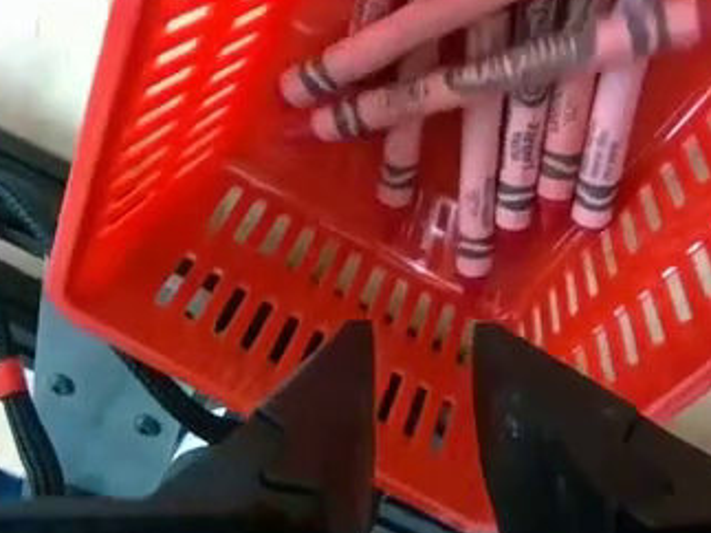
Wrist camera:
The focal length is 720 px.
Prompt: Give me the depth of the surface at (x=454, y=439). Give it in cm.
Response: Approximately 17.5cm.

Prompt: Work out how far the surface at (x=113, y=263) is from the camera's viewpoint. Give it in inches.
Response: Approximately 6.2in.

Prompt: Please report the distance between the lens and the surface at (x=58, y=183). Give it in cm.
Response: Approximately 19.9cm.

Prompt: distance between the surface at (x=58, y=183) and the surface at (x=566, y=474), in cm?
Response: Approximately 17.2cm.

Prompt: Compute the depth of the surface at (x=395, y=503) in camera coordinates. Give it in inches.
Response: Approximately 9.0in.

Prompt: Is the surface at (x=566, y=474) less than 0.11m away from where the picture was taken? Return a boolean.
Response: True

